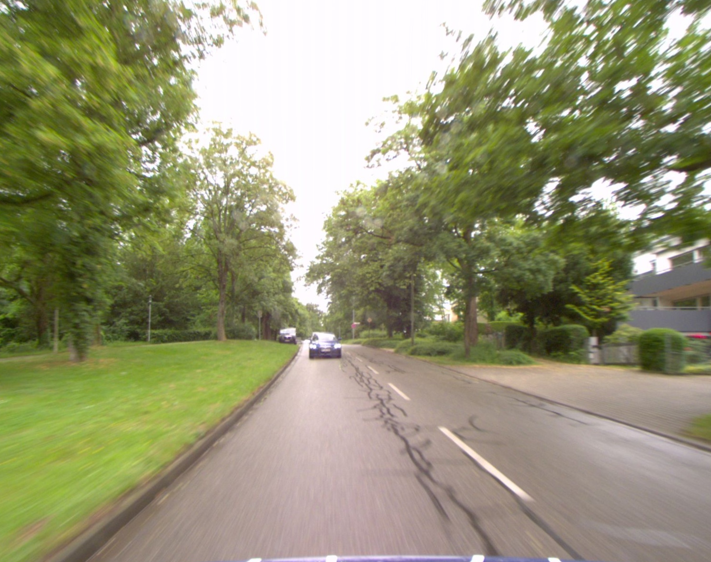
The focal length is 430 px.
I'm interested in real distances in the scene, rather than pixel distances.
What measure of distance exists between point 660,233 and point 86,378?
14.7m

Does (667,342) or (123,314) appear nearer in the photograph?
(667,342)

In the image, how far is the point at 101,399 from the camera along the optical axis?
8.69 meters

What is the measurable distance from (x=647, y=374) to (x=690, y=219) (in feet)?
26.1

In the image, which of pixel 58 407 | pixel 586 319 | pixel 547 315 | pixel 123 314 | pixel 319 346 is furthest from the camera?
pixel 123 314

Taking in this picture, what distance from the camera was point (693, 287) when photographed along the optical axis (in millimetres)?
25491

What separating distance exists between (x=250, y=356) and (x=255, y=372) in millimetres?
7432

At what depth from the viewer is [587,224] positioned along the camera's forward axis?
10814mm

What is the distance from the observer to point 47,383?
11.0m

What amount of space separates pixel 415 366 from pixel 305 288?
67.8 ft

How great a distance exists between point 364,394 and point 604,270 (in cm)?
1624

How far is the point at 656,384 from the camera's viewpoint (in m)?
13.2

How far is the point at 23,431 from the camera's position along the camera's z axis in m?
6.04

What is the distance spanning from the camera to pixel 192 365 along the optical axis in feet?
52.6

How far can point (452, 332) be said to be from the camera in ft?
96.0

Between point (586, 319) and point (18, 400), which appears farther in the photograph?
point (586, 319)

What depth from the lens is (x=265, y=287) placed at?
118 ft

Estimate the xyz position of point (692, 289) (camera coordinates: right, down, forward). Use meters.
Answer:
(19.09, 0.63, 26.06)

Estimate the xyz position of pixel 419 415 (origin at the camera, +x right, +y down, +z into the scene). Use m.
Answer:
(1.24, 2.70, 8.46)

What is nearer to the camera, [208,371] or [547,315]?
[208,371]

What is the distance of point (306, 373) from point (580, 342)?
41.8 feet

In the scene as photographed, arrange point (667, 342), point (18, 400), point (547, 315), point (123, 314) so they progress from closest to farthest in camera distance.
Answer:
point (18, 400) → point (667, 342) → point (547, 315) → point (123, 314)

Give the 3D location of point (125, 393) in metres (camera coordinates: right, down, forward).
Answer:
(-5.31, 2.58, 9.39)
